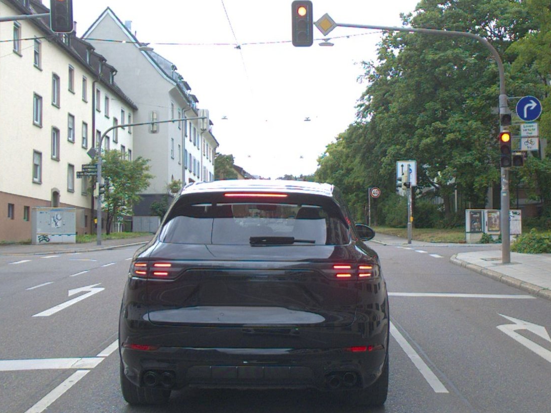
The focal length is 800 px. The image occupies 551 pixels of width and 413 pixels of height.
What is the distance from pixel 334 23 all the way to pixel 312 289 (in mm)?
14793

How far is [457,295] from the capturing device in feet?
44.4

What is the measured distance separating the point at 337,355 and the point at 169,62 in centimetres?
6731

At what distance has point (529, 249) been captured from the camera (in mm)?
22355

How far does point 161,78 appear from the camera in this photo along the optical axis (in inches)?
2712

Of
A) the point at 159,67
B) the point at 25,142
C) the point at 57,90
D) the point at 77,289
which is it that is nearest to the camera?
the point at 77,289

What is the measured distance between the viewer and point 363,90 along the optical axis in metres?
54.0

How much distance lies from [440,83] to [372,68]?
9.88 metres

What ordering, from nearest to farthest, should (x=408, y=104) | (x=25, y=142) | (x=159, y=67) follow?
1. (x=25, y=142)
2. (x=408, y=104)
3. (x=159, y=67)

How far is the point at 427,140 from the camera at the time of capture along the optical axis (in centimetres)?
4027

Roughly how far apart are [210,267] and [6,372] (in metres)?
2.99

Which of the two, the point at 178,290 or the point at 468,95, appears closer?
the point at 178,290

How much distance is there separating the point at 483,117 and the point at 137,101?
33589 millimetres

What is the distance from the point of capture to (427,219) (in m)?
60.2

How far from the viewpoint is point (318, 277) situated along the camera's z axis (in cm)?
537

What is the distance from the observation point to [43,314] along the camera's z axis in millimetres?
11413

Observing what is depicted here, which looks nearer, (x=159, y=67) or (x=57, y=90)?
(x=57, y=90)

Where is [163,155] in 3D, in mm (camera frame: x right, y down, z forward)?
(-9471, -4149, 68689)

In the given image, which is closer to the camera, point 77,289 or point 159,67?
point 77,289

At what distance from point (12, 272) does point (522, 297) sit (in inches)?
506

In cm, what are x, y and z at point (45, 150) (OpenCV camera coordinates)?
(-1248, -291, 4435)

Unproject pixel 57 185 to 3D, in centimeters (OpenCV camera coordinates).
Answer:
(-1242, -115, 4665)

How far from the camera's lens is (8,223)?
38512 millimetres
